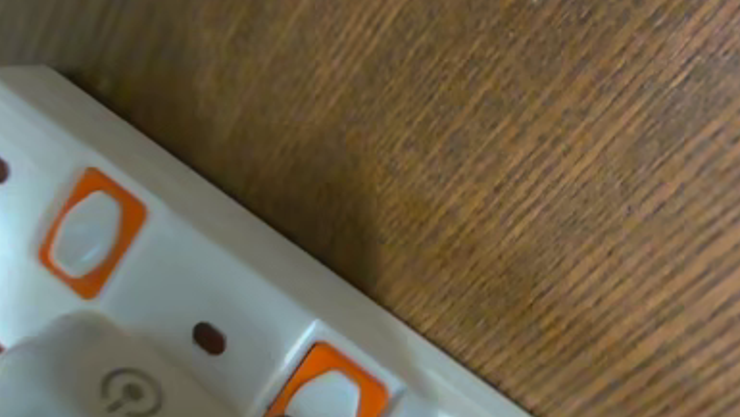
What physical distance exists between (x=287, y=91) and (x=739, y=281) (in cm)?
8.4

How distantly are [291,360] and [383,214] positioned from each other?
0.033 m

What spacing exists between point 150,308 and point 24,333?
0.035 meters

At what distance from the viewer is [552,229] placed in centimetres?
11.2

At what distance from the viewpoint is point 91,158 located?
0.116 meters

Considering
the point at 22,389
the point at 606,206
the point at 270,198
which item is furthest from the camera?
the point at 270,198

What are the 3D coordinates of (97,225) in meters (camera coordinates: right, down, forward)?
(-0.052, 0.003, 0.115)

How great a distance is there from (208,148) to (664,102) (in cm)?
8.5

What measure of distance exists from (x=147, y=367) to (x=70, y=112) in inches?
2.35

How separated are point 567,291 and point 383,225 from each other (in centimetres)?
3.5

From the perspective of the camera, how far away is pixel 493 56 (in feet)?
0.355

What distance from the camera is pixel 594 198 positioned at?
10.8 cm

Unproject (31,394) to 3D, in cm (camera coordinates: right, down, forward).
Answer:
(-5.0, 2.7, 8.7)

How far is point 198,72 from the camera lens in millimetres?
127

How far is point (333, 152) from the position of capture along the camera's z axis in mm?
122

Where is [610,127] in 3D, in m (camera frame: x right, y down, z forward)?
(0.038, -0.013, 0.105)

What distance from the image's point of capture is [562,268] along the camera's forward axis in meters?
0.113

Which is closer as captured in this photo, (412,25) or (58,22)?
(412,25)

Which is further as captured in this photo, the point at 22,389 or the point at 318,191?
the point at 318,191

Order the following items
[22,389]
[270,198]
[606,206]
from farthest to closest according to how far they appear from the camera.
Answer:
1. [270,198]
2. [606,206]
3. [22,389]

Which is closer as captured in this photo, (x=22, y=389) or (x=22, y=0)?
(x=22, y=389)

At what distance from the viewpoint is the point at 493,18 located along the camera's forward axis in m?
0.107

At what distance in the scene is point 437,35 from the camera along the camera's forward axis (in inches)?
4.34
